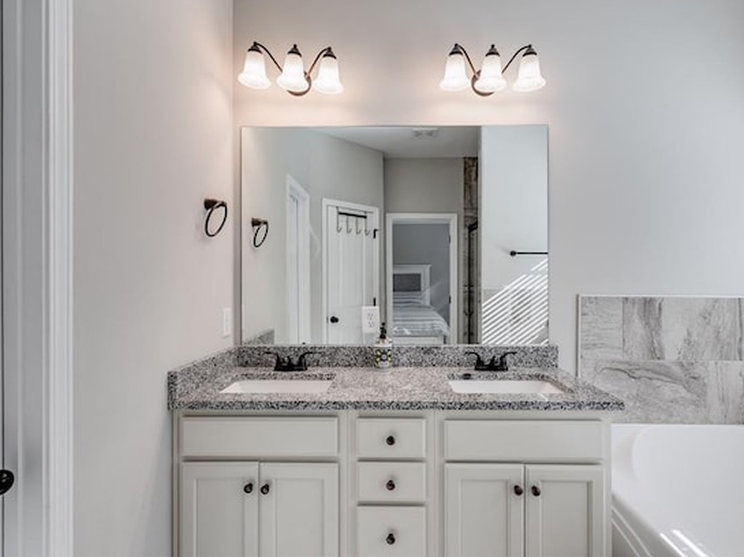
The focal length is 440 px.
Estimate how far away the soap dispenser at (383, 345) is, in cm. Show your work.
Endpoints: (383, 322), (383, 369)
Actual size: about 21.8 cm
Size in the image = 369 - 322 = 47 px
Depth = focal length * actual size / size in the image = 440 * 21.8 / 47 = 204.1 cm
